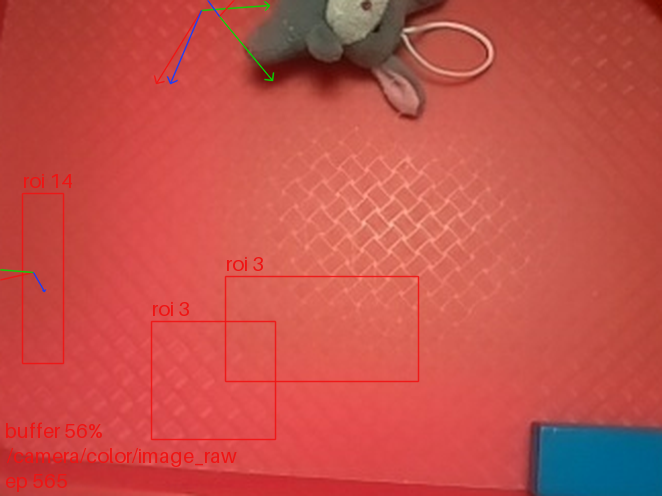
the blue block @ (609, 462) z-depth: 26.0 centimetres.
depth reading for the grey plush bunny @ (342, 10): 28.6 centimetres.
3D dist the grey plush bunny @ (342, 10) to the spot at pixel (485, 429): 18.4 centimetres.
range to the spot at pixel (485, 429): 28.1 centimetres.
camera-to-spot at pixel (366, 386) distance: 28.6 centimetres.
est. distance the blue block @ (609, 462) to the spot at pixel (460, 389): 6.7 centimetres.
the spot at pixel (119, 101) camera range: 31.5 centimetres.
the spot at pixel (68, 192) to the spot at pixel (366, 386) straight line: 15.9 centimetres.
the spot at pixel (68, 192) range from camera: 30.6 centimetres.
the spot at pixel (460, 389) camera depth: 28.5 centimetres.
